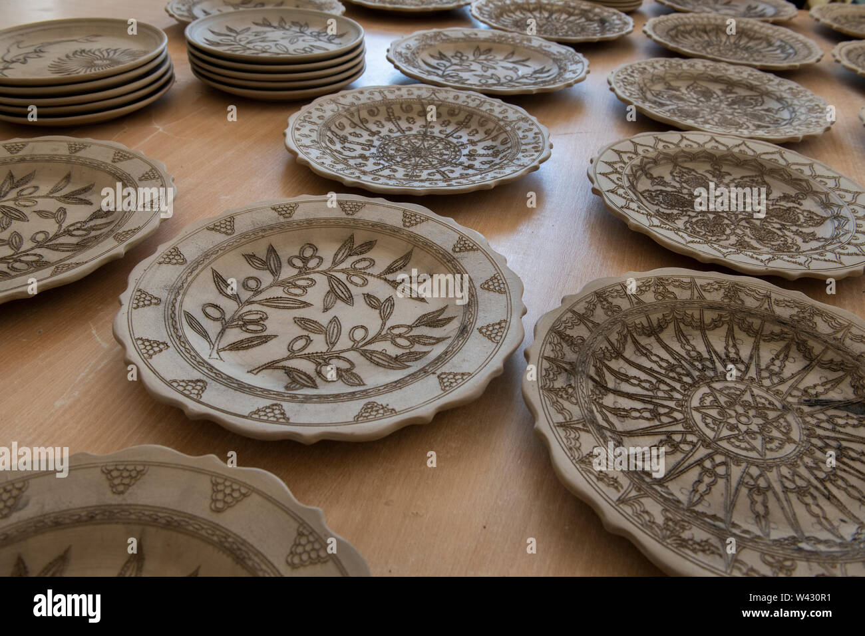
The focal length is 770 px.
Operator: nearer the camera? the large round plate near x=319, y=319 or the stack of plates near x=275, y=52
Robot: the large round plate
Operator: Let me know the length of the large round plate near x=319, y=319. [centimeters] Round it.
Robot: approximately 29 cm
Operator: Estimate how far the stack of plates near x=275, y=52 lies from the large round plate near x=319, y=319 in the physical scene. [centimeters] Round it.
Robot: approximately 48 cm
